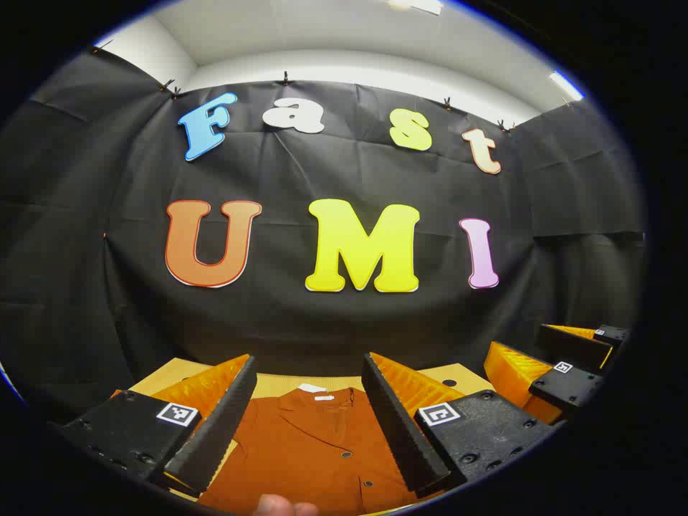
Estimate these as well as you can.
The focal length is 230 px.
Q1. Which one's further back, pixel (x=502, y=295) or pixel (x=163, y=155)?
A1. Pixel (x=502, y=295).

Q2. Find the distance between pixel (x=129, y=342) and the camera.
A2. 0.505 m.

Q3. How far back from the lens is pixel (x=208, y=418)?
A3. 0.056 m.

